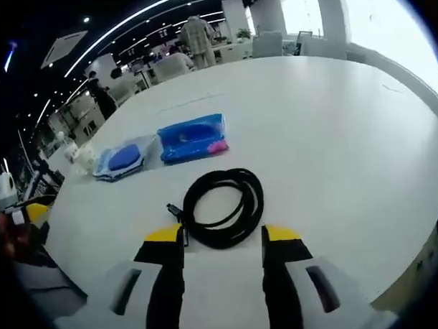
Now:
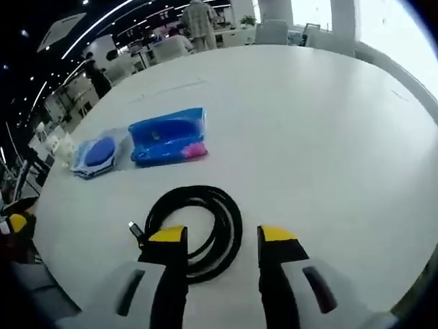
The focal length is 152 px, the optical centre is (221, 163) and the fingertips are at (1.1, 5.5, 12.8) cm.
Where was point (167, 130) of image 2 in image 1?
[192, 132]
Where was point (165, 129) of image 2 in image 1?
[191, 132]
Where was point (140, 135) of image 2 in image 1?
[168, 138]
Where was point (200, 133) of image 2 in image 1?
[221, 134]
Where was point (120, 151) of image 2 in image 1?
[148, 154]
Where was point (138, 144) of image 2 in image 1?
[167, 145]
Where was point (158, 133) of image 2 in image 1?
[185, 135]
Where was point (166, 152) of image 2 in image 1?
[193, 150]
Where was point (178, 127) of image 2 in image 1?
[201, 130]
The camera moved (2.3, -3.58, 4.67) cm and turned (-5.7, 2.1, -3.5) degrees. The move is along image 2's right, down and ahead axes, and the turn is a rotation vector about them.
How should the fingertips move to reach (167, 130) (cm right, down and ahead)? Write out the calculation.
Same point in image 1: (192, 132)
Lens distortion: too large to triangulate
Depth ≈ 21.4 cm
Right of the camera ≈ -8.1 cm
Down from the camera ≈ -5.0 cm
From the fingertips = (right, down, depth) − fingertips = (-8.1, -5.0, 21.4) − (1.1, 5.5, 12.8) = (-9.2, -10.5, 8.6) cm
Is that point where the fingertips would close? no
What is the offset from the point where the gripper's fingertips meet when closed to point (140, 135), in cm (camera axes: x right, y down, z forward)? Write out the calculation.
Same point in image 1: (168, 138)
Lens distortion: too large to triangulate
Depth ≈ 21.5 cm
Right of the camera ≈ -13.0 cm
Down from the camera ≈ -4.5 cm
From the fingertips = (right, down, depth) − fingertips = (-13.0, -4.5, 21.5) − (1.1, 5.5, 12.8) = (-14.1, -10.0, 8.7) cm
Is that point where the fingertips would close? no
